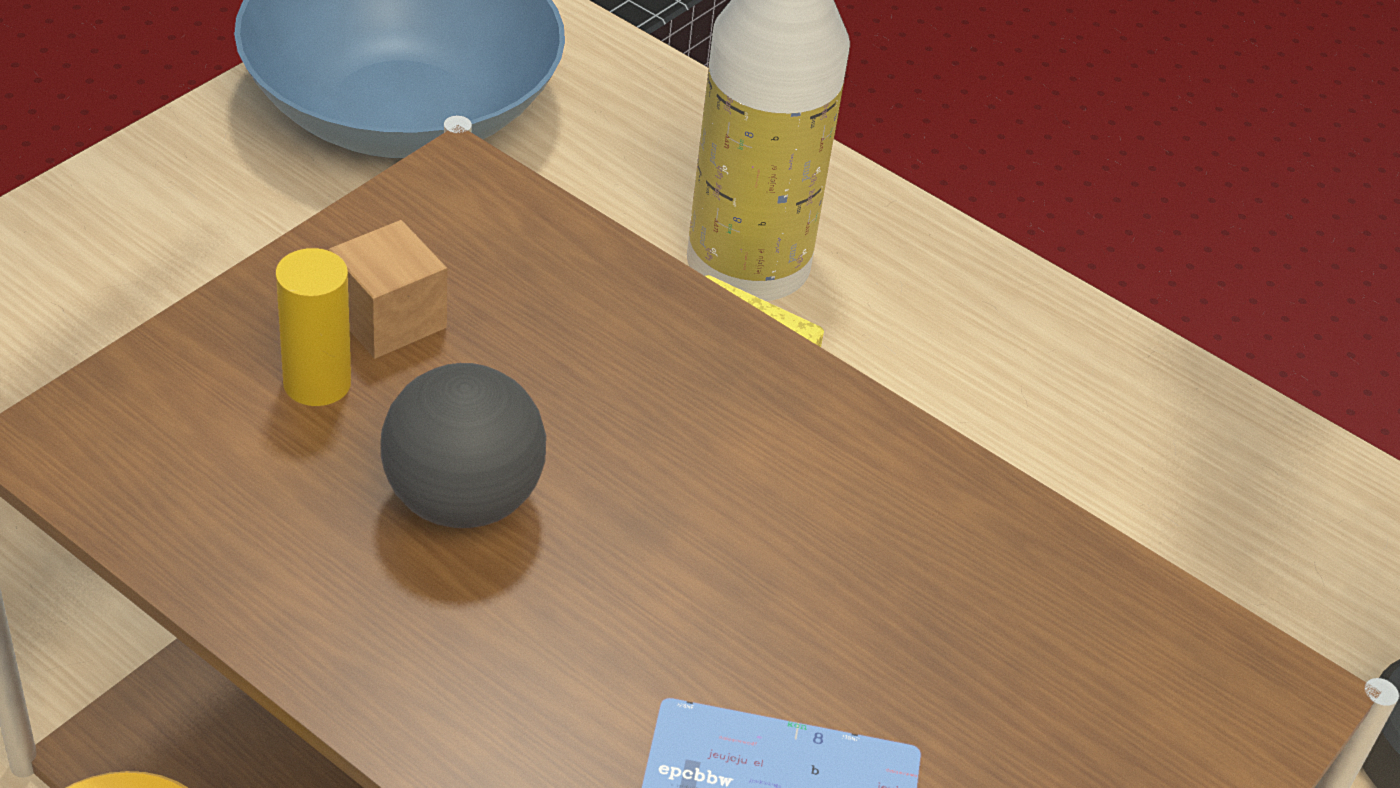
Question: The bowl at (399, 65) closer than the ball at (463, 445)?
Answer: no

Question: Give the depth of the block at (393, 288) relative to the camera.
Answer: 77.7 cm

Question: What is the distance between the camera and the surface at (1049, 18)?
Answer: 283.1 cm

